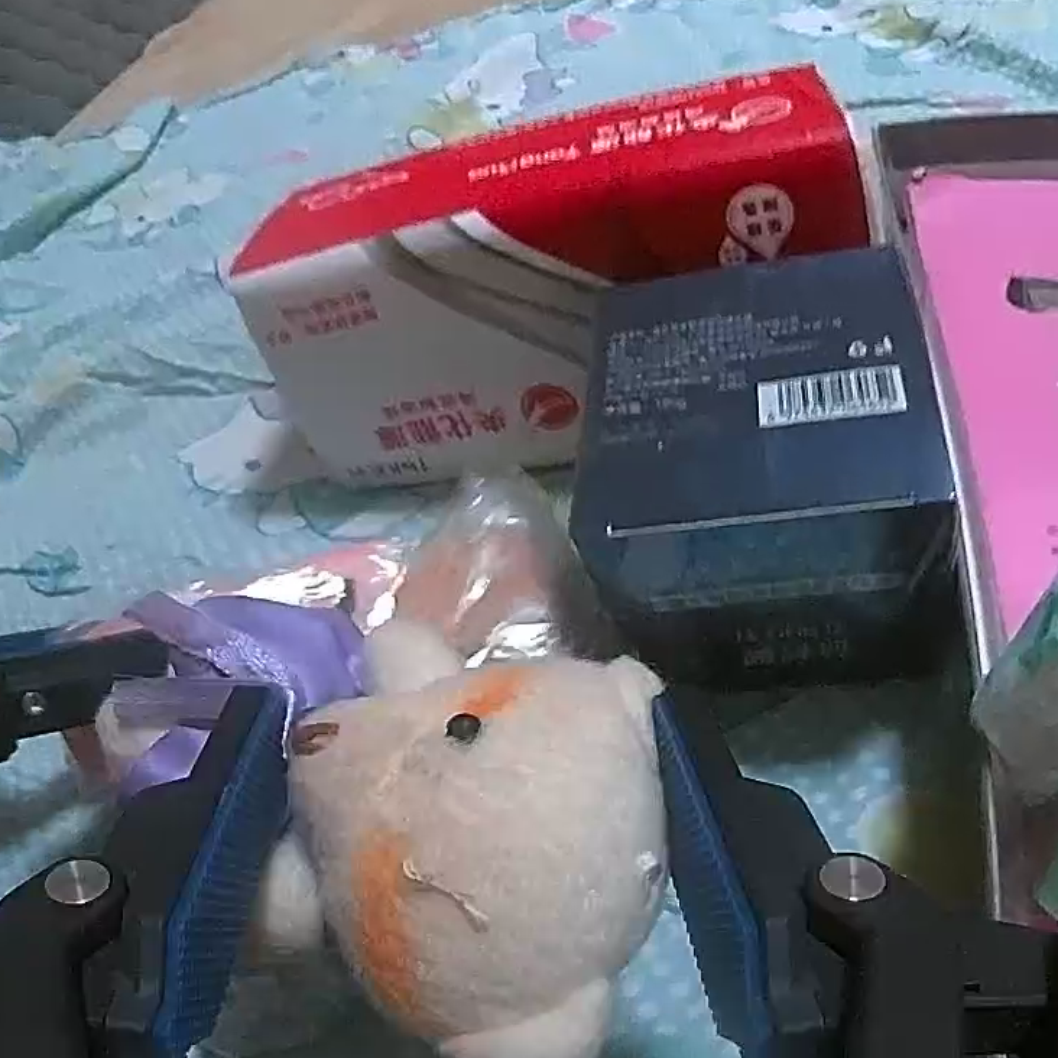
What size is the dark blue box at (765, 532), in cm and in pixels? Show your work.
True size: about 9.7 cm
Edges: (731, 267), (786, 684)
Size in pixels = sqrt((786 - 731)^2 + (684 - 267)^2) = 421 px
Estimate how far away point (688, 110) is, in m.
0.223
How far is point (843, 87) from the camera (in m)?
0.378
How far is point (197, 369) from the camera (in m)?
0.372
